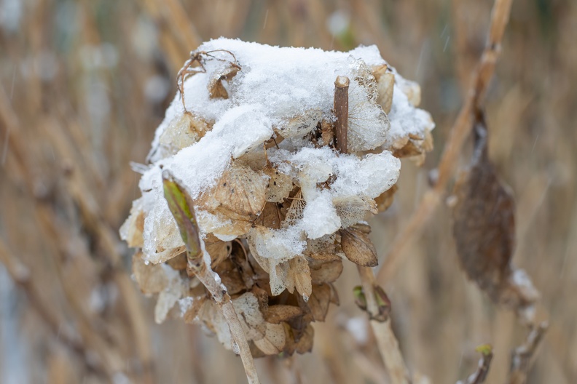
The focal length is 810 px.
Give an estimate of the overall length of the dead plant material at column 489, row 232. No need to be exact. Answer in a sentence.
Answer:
At full length, the dead plant material at column 489, row 232 measures close to 12 cm.
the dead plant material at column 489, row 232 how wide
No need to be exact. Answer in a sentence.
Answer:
The true width of the dead plant material at column 489, row 232 is 3 cm.
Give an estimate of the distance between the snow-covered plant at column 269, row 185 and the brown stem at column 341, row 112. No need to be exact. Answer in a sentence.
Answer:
The actual distance between the snow-covered plant at column 269, row 185 and the brown stem at column 341, row 112 is close to 4 cm.
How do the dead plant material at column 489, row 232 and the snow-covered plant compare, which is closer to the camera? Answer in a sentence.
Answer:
Looking at the dead plant material at column 489, row 232 and the snow-covered plant, the camera sits closer to the snow-covered plant.
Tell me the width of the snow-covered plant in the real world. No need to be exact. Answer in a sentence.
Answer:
The width of the snow-covered plant is 13 cm.
